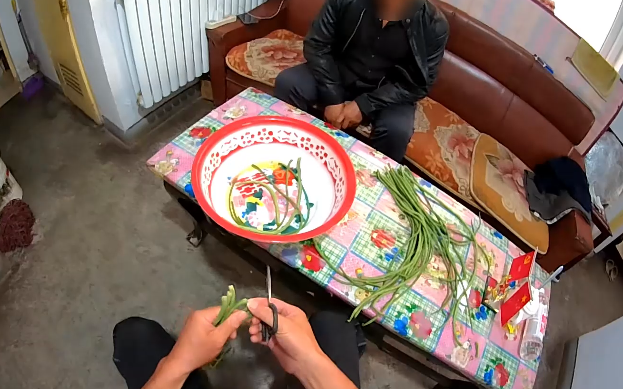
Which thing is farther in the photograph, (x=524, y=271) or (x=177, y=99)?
(x=177, y=99)

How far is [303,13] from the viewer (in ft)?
4.416

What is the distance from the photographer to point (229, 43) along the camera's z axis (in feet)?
4.661

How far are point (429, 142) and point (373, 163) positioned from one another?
1.591ft

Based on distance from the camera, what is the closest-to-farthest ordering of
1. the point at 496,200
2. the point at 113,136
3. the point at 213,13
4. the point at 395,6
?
1. the point at 395,6
2. the point at 496,200
3. the point at 213,13
4. the point at 113,136

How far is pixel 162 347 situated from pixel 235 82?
1.272 m

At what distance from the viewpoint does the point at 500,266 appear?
2.364 ft

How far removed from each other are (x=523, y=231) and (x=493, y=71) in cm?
78.2

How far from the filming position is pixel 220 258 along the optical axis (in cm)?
110.6

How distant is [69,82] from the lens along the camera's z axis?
123.3 centimetres

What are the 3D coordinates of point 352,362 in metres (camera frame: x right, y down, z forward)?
(0.093, 0.351, 0.543)

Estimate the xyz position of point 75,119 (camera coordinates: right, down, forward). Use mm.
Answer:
(-1412, -503, 1314)

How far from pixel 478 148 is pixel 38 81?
288.4cm

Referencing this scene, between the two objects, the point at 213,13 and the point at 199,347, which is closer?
the point at 199,347

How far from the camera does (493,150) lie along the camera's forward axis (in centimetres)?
125.2

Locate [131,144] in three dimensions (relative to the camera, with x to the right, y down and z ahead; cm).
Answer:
(-96.0, -29.3, 134.6)

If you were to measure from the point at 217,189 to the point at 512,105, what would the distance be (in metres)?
1.453

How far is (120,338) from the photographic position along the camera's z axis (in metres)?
0.460

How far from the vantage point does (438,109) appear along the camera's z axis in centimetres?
136.3

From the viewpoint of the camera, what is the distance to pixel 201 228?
1039 millimetres

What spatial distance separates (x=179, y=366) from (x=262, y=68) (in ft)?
4.178

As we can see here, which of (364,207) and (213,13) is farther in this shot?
(213,13)

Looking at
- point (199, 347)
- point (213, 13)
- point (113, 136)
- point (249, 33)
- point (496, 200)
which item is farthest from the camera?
point (249, 33)
